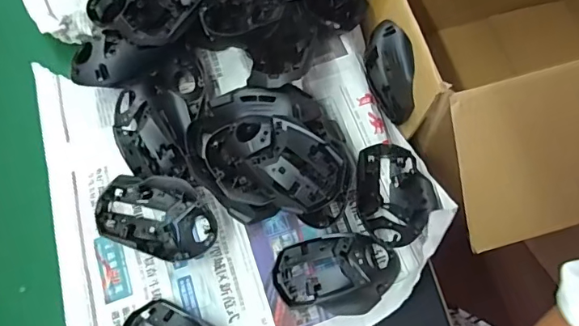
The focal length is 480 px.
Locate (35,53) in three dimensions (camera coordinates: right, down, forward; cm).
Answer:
(-29.5, -12.7, 58.3)

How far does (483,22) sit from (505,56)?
0.09 m

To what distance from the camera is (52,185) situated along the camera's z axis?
0.52 m

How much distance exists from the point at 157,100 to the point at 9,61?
234 mm

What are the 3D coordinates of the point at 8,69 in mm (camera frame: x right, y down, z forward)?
(-327, -110, 586)

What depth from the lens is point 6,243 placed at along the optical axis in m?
0.51

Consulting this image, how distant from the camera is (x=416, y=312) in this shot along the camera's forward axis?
44.5 centimetres

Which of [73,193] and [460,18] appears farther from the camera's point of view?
[460,18]

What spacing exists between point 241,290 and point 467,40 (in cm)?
73.0

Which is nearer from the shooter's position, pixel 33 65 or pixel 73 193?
pixel 73 193

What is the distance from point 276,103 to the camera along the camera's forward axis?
1.551 ft

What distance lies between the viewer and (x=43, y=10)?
591mm

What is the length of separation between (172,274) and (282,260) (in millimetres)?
106

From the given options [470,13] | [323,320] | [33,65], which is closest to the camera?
[323,320]

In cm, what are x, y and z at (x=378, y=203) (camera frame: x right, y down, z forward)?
(9.0, 4.1, 47.1)

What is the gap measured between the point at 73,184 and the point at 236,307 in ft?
0.71

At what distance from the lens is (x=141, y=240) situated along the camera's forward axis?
47.2 centimetres

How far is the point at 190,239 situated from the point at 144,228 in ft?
0.15

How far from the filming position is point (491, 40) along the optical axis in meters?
0.92

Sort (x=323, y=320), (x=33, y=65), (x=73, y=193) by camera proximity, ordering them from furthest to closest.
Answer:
(x=33, y=65) → (x=73, y=193) → (x=323, y=320)

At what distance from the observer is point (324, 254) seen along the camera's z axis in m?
0.45

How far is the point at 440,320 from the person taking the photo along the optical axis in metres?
0.44

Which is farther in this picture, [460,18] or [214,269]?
[460,18]
